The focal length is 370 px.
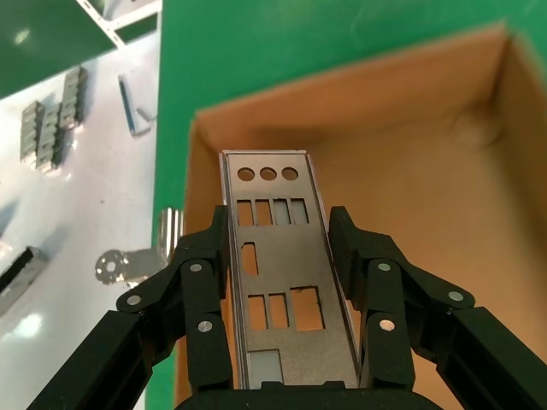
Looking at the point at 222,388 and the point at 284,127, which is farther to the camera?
the point at 284,127

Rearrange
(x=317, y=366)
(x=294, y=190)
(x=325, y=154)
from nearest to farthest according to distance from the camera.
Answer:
(x=317, y=366) < (x=294, y=190) < (x=325, y=154)

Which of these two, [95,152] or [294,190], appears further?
[95,152]

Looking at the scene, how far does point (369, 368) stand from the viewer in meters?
0.083

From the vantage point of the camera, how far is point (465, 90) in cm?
23.9

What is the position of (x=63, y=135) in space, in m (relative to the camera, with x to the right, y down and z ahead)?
(-0.295, -0.098, 0.507)

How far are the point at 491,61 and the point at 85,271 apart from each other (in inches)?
16.16

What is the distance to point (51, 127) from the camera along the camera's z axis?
505 mm

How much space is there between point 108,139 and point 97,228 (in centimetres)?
12.7

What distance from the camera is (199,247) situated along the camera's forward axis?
0.432ft

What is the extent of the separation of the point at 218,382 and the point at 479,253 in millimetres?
196

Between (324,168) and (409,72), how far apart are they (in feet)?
0.280

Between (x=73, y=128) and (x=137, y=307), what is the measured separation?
49.0cm

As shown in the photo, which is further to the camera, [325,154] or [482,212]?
[325,154]

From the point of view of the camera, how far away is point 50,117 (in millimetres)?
520

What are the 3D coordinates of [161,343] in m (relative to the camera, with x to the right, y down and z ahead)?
(-0.035, 0.043, 0.114)

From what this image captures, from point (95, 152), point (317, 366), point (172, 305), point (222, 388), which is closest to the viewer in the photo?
point (222, 388)

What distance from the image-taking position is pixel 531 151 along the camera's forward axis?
0.208 metres

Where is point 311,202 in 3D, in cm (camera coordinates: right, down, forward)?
(1.8, -0.1, 18.0)

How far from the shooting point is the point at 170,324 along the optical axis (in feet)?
0.372

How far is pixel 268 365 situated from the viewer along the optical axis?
0.132 metres

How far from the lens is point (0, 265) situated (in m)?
0.459

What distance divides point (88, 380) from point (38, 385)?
1.234 ft
